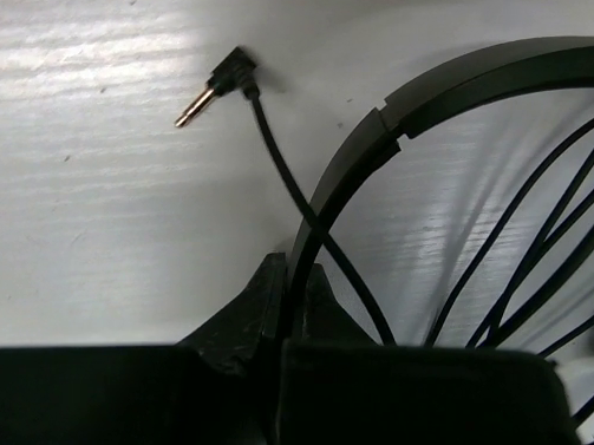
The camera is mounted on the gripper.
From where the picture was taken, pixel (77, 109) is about 0.13m away.
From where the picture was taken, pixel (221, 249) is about 0.15m away.
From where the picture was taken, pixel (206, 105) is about 0.13m away.
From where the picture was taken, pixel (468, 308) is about 0.17m away.
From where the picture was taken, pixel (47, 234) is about 0.14m away.
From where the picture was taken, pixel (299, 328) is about 0.09m away.
